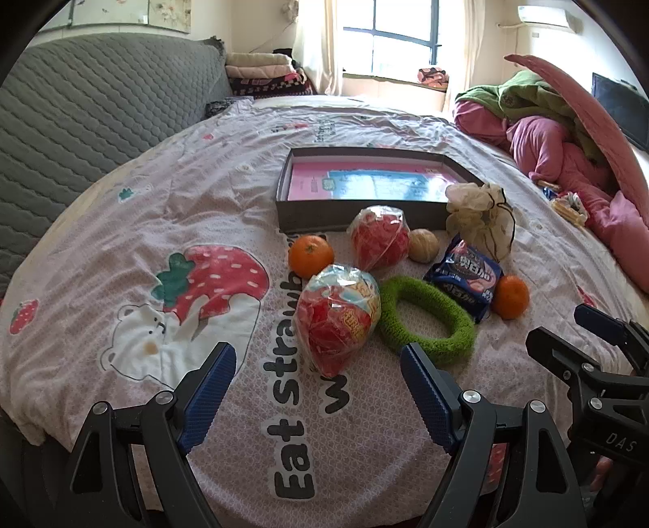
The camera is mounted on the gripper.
Compute the depth of the point at 140,158 in camera coordinates. (Unit: cm) Roughly is fine.
53 cm
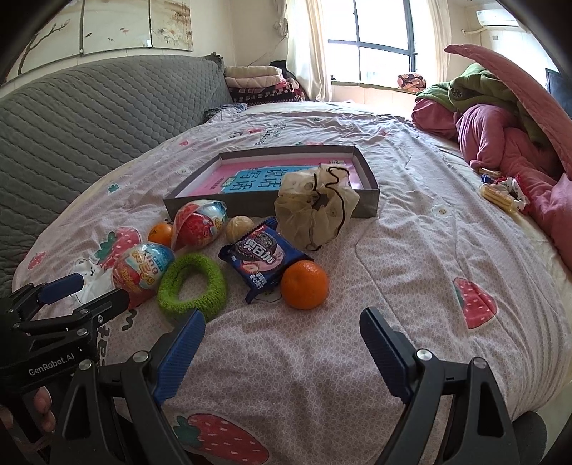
Compute the depth of the point at 379,289 in camera coordinates. (Unit: cm) Roughly is fine.
18 cm
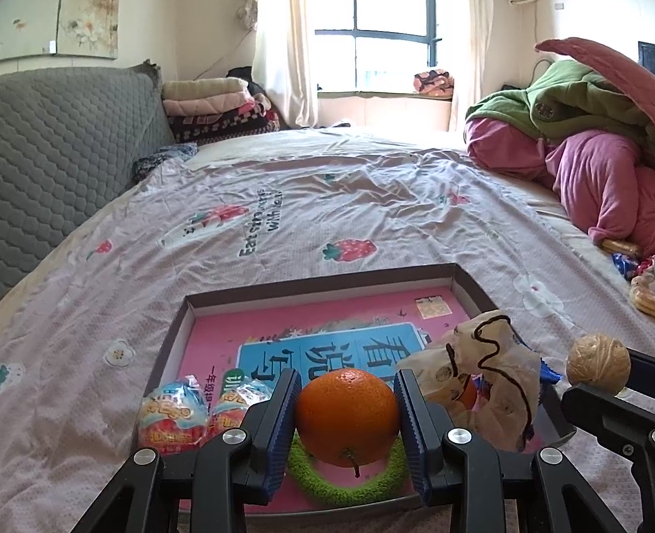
Compute the depth of the point at 391,142 in camera coordinates. (Unit: cm) Roughly is fine.
114 cm
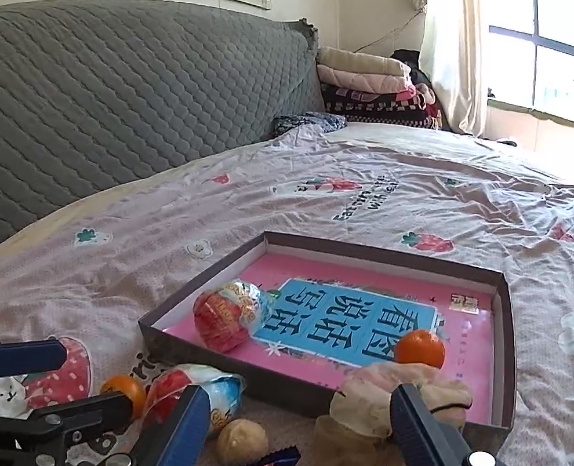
Compute the depth of the point at 28,252 in camera coordinates. (Unit: cm) Roughly is fine.
48 cm
